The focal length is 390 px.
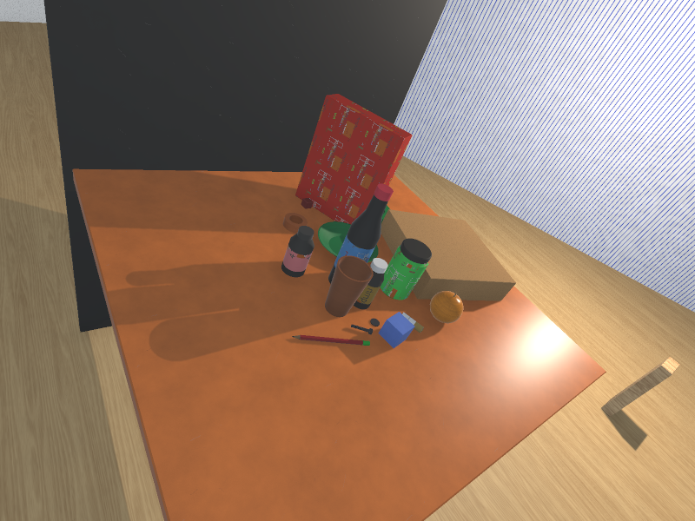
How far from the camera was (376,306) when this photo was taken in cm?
78.9

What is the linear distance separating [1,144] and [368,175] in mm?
1843

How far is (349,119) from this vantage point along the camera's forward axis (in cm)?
84.8

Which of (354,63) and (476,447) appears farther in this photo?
(354,63)

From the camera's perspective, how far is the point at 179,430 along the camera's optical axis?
0.485 metres

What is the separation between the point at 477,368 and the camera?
0.755 metres

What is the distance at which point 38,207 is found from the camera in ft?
5.040

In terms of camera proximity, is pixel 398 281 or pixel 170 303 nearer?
pixel 170 303

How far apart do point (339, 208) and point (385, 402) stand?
0.497 metres

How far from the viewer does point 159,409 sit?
1.626 feet

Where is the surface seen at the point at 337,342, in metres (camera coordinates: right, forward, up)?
(-0.017, 0.676, -0.143)

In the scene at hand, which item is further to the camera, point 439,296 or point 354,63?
point 354,63

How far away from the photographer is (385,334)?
2.369 feet

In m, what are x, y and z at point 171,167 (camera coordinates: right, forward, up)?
(-0.456, 1.003, 0.242)

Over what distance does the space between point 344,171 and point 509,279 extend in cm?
47.1

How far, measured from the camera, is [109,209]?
2.411 ft

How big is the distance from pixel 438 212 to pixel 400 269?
211.5 cm

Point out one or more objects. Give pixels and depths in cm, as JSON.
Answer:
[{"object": "block", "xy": [396, 329], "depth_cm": 70.0}, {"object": "box", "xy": [450, 257], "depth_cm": 91.1}, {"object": "pencil", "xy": [332, 339], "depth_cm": 67.2}]
